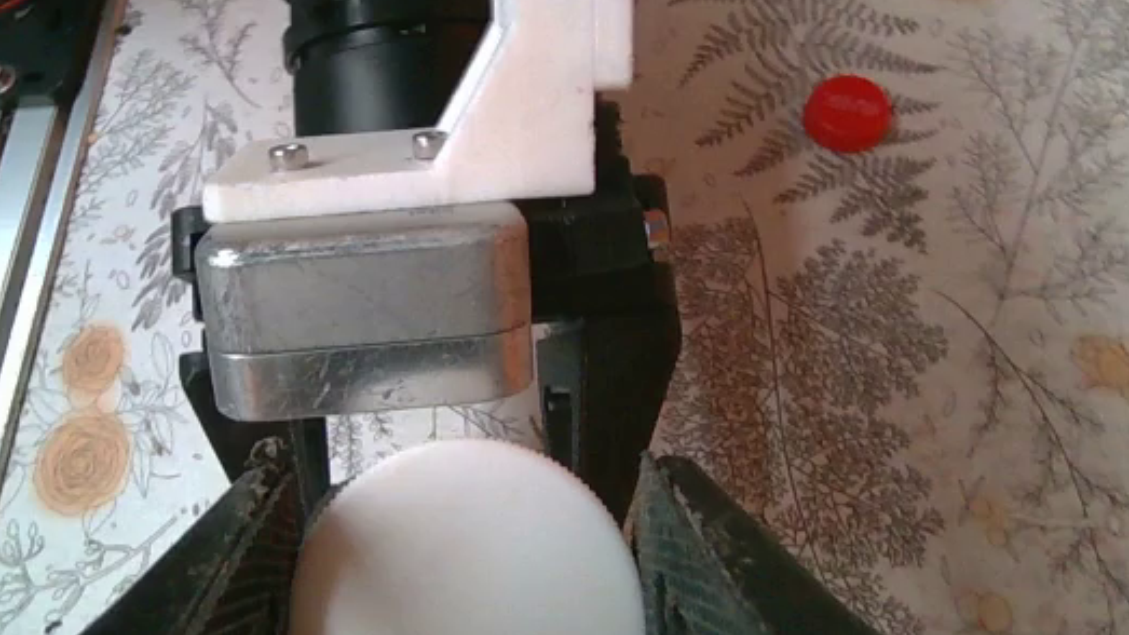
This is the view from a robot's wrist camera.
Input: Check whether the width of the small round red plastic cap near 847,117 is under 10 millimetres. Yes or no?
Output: no
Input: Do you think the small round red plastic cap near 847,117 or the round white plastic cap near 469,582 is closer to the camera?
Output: the round white plastic cap
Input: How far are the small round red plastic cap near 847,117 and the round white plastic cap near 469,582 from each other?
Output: approx. 283 millimetres
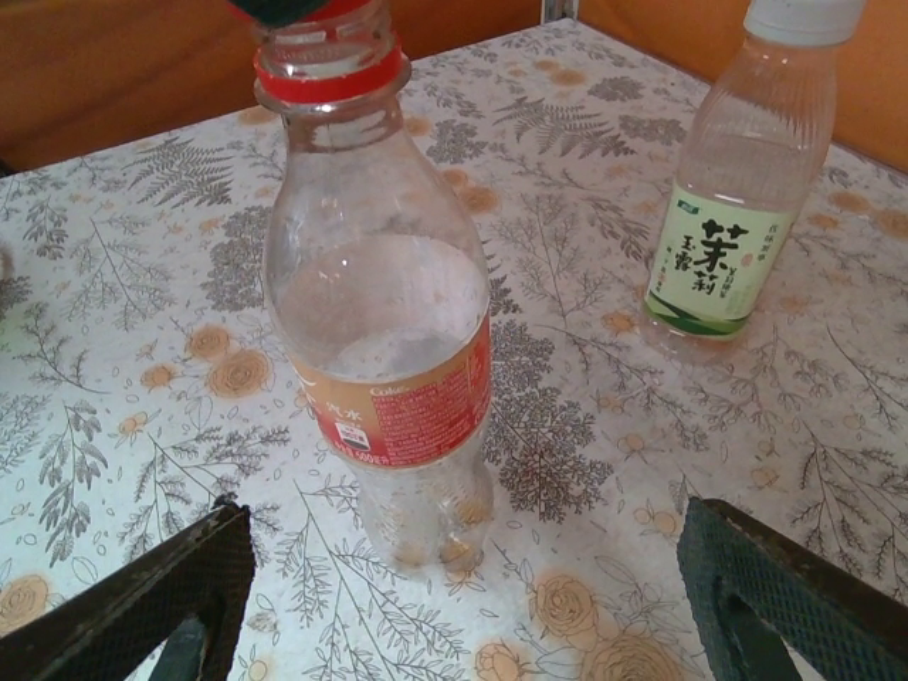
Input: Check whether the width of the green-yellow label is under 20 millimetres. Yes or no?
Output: no
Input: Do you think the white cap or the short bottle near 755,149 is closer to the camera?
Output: the white cap
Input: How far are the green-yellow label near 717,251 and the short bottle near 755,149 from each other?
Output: approx. 53 millimetres
